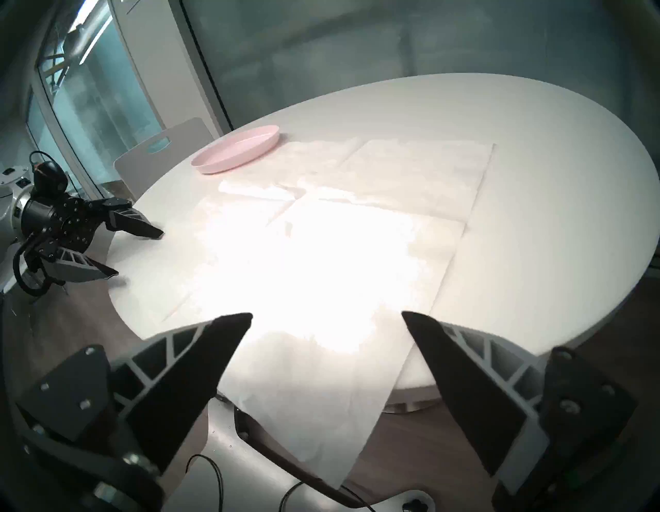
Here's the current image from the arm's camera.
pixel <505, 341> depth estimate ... 8 cm.
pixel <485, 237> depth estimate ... 16 cm.
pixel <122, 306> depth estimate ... 21 cm.
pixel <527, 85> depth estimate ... 42 cm.
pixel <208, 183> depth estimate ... 39 cm.
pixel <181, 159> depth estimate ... 106 cm.
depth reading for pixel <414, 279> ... 15 cm.
